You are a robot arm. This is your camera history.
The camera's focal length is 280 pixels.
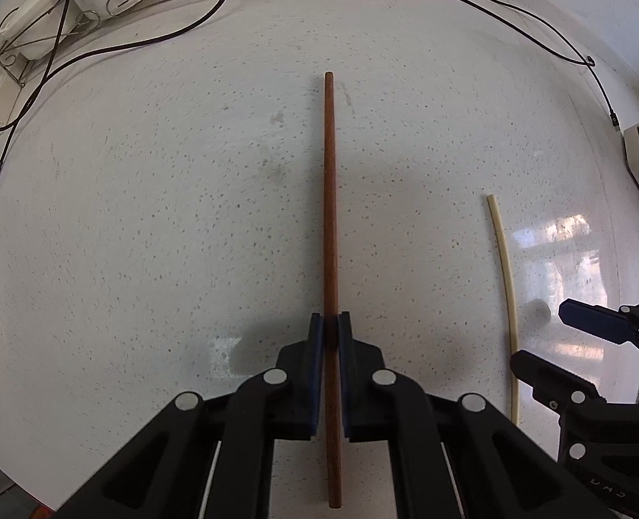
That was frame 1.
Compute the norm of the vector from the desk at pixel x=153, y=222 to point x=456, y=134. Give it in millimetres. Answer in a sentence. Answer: The segment joining the desk at pixel x=153, y=222 and point x=456, y=134 has a length of 182 millimetres.
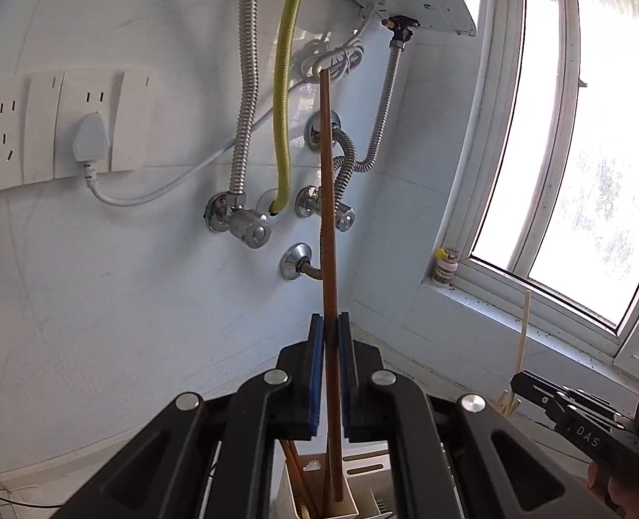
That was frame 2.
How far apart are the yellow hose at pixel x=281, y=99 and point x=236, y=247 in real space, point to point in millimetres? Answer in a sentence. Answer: As the crow flies, the yellow hose at pixel x=281, y=99 to point x=236, y=247 is 191 millimetres.
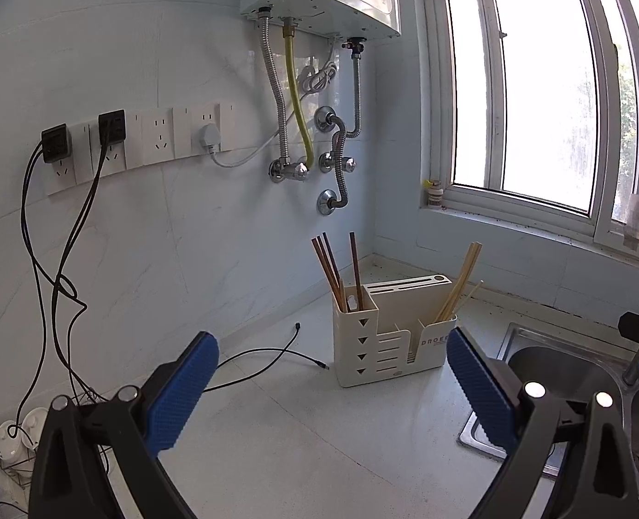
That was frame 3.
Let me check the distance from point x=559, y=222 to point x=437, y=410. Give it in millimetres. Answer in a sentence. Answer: The real-world distance between point x=559, y=222 and point x=437, y=410 is approximately 560 millimetres.
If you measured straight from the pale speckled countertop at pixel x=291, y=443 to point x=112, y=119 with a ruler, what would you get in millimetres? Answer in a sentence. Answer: The distance from the pale speckled countertop at pixel x=291, y=443 to point x=112, y=119 is 523 millimetres.
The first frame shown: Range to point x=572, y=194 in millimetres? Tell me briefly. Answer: The z-distance from the camera to point x=572, y=194 is 154 millimetres.
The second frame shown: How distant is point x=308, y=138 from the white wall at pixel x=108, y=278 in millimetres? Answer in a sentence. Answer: The actual distance between the white wall at pixel x=108, y=278 and point x=308, y=138 is close to 300 millimetres.
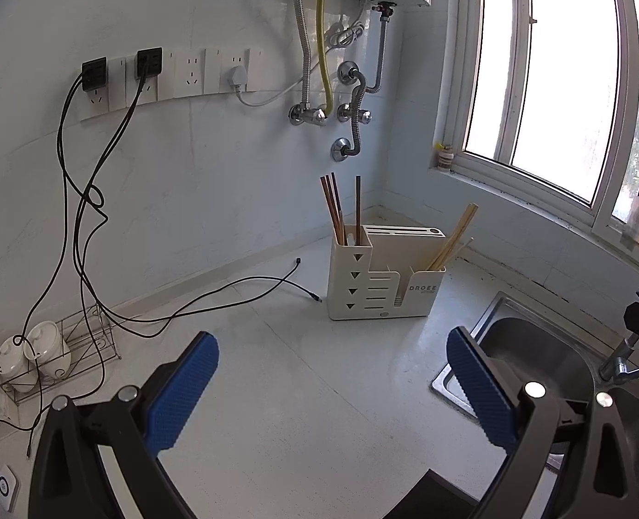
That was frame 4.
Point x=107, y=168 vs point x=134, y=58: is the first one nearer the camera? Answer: No.
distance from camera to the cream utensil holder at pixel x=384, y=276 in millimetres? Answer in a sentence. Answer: The distance between the lens and the cream utensil holder at pixel x=384, y=276 is 486 millimetres.
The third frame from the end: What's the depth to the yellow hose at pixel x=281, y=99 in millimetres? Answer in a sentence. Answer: The range from the camera to the yellow hose at pixel x=281, y=99 is 246 millimetres.
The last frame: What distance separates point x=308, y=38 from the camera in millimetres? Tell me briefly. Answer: Point x=308, y=38 sits 468 millimetres from the camera.
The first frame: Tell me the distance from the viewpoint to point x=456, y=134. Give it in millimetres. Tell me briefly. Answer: The photo places point x=456, y=134 at a depth of 148 millimetres.
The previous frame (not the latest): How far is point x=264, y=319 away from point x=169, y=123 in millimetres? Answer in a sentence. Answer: The segment joining point x=264, y=319 and point x=169, y=123 has a length of 461 millimetres.
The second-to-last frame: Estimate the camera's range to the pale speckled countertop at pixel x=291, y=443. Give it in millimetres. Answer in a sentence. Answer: The distance between the lens and the pale speckled countertop at pixel x=291, y=443 is 370 millimetres.
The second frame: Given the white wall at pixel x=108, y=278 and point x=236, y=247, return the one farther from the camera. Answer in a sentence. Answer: Seen from the camera, of the white wall at pixel x=108, y=278 and point x=236, y=247 the further one is point x=236, y=247.
